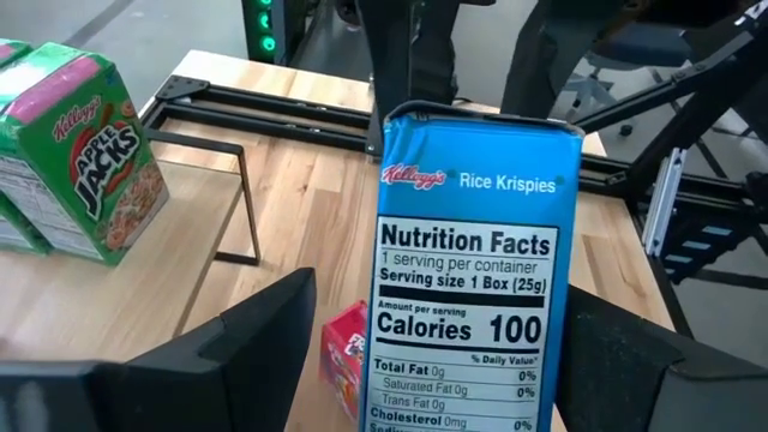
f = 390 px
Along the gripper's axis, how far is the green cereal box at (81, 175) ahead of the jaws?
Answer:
About 0.119 meters.
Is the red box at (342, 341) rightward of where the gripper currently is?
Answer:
no
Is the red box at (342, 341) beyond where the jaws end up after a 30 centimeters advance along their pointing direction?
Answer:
no
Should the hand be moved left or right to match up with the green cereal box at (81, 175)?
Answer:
My answer: left.
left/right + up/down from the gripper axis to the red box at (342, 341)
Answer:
Shift 0.043 meters left and 0.129 meters down.
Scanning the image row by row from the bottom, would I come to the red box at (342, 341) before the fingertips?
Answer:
Yes.
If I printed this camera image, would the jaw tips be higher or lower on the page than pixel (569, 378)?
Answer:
In the camera image, the jaw tips appear higher than pixel (569, 378).
